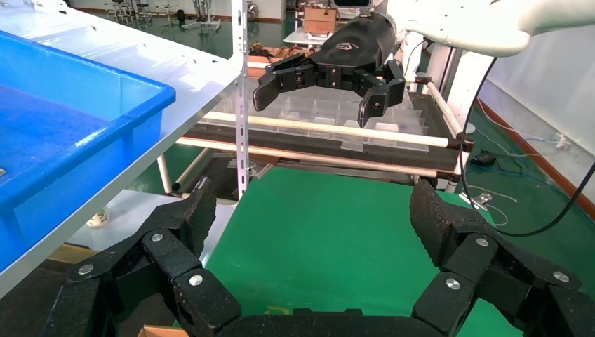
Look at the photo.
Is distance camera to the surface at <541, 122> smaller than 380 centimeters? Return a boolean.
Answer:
true
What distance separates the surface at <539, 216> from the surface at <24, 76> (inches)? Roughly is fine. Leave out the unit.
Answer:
94
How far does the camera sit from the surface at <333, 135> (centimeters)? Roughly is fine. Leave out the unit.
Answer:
104
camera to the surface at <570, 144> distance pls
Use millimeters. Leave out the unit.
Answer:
2075
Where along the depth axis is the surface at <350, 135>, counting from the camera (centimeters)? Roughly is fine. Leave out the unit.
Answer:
96
